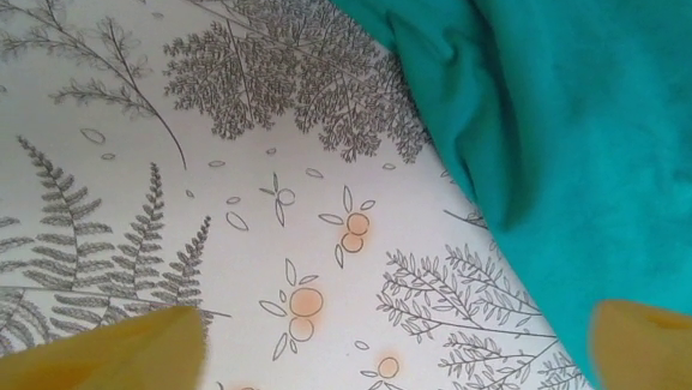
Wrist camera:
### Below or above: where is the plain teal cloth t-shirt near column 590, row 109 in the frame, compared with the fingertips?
above

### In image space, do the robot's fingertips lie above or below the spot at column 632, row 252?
below

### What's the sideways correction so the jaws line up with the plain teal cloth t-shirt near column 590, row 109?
78 millimeters right

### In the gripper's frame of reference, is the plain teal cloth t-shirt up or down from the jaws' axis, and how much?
7 millimeters up

